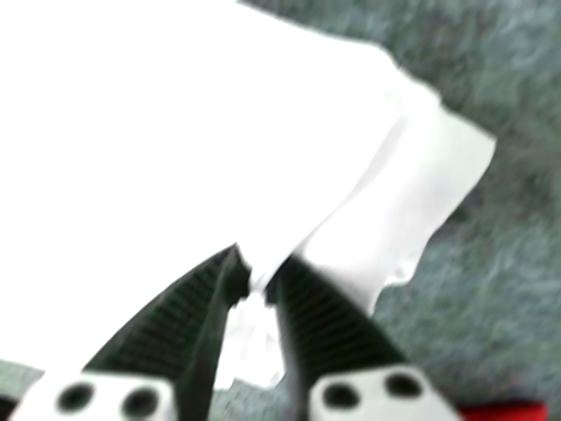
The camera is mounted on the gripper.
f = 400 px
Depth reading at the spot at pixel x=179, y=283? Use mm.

107 millimetres

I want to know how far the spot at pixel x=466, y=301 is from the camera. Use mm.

152 millimetres

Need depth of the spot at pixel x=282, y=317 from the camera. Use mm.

102 millimetres

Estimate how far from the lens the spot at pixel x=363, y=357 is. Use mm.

86 millimetres

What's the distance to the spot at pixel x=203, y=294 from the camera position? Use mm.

104 millimetres

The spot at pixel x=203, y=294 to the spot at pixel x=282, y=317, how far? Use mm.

21 millimetres

